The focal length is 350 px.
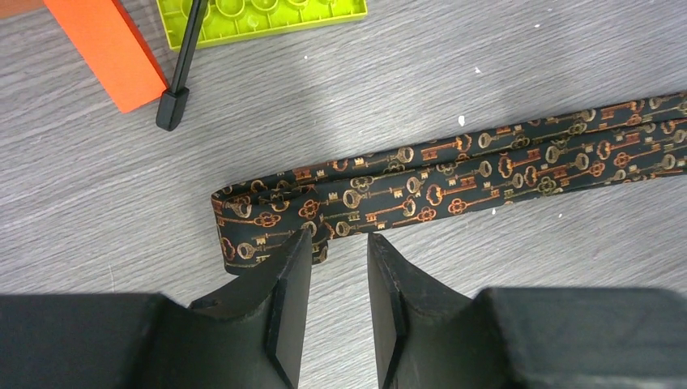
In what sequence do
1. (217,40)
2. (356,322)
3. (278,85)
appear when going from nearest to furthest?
(217,40) → (278,85) → (356,322)

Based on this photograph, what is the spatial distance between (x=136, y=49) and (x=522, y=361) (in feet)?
0.608

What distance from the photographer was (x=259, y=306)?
6.6cm

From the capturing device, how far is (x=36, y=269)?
181 mm

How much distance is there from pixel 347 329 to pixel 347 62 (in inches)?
6.25

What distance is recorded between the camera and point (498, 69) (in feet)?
0.671

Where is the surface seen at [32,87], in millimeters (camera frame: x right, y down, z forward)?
(-149, -52, 166)

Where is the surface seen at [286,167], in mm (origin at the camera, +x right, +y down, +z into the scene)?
(-32, -15, 194)

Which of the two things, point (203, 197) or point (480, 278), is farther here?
point (480, 278)

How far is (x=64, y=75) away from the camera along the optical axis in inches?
6.57

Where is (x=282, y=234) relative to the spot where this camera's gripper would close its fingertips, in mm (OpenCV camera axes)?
(-27, 1, 23)

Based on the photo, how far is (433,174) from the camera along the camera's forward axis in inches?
7.79

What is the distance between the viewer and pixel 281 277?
91mm

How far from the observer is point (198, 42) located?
16.5 cm

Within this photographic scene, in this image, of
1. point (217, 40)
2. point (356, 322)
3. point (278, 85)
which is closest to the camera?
point (217, 40)

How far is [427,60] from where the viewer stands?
0.644 ft

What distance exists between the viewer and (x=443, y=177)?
0.199 meters

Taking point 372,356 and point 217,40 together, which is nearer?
point 217,40

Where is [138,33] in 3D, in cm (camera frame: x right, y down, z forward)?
(-9.6, -7.6, 16.3)

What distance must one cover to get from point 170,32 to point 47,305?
0.163 m

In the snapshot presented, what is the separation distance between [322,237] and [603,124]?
0.627 feet

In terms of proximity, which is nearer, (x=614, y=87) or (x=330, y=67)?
(x=330, y=67)

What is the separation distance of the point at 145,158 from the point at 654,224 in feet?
1.094

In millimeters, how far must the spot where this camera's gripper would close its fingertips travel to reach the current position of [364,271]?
72

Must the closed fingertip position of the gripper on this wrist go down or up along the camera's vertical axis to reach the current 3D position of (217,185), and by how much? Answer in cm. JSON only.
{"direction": "up", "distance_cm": 2.4}

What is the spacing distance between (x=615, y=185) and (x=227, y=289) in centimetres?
25.4

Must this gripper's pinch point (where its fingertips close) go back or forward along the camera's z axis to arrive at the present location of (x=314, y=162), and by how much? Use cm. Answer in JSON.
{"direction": "forward", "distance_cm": 4.7}
